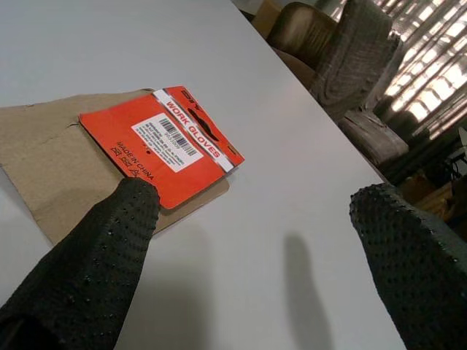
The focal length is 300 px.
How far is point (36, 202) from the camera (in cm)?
10.2
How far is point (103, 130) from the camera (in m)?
0.134
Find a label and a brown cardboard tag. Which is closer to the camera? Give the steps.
Label: at (161, 135), depth ≈ 15.2 cm
Brown cardboard tag: at (51, 158), depth ≈ 11.6 cm
Comparison: 11.6 < 15.2
Answer: brown cardboard tag
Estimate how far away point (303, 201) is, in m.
0.186
